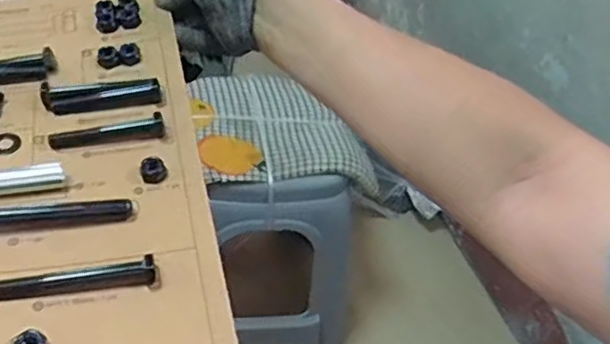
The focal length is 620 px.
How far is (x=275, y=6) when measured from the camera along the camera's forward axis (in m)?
0.428

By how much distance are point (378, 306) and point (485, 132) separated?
1.255 m

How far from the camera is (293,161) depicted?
40.71 inches

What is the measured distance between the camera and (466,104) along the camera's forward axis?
363 mm

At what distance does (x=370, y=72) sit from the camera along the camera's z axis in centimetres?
39.1

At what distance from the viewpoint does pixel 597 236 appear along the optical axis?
312 mm

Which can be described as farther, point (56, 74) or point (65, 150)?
point (56, 74)

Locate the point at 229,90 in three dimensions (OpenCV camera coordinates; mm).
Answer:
(-142, -151, 1146)

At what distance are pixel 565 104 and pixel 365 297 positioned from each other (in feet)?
2.098

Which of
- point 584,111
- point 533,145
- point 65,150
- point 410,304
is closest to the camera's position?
point 533,145

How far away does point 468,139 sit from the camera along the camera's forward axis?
0.363 meters

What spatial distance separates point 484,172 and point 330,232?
764 mm

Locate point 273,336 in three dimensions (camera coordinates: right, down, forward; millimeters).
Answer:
(-64, 327, 1249)

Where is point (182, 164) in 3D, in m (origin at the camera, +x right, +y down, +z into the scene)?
(-0.080, -0.005, 0.398)

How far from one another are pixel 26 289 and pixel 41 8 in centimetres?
26.9

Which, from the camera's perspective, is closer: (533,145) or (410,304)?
(533,145)

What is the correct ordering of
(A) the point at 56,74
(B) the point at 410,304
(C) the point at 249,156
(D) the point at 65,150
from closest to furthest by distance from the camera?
1. (D) the point at 65,150
2. (A) the point at 56,74
3. (C) the point at 249,156
4. (B) the point at 410,304

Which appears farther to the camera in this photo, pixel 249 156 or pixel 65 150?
pixel 249 156

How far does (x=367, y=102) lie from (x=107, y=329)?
205mm

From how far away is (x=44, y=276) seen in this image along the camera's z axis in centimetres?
32.9

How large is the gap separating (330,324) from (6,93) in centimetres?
100.3

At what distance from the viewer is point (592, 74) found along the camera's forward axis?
1.281 metres

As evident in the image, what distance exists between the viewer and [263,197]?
3.322 feet
